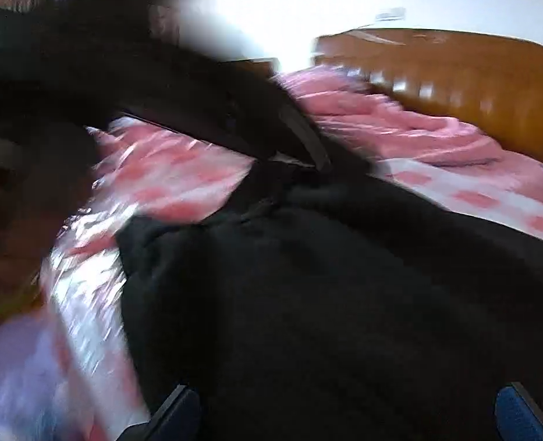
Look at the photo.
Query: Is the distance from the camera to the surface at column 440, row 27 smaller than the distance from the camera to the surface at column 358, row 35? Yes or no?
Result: yes
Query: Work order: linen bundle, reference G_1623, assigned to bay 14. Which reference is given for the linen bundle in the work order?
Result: The linen bundle's reference is G_1623.
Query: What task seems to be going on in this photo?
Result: Someone or something seems to be handling a dark piece of cloth, perhaps to fold or spread it.
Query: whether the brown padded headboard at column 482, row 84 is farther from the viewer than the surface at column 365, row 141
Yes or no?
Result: yes
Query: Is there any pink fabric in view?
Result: Yes, there is.
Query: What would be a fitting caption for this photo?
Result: A dark garment or cloth lies across a bed with pink and white bedding.
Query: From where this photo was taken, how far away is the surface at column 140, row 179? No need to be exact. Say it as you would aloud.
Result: two feet
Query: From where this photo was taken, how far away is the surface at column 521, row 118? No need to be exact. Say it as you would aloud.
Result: four feet
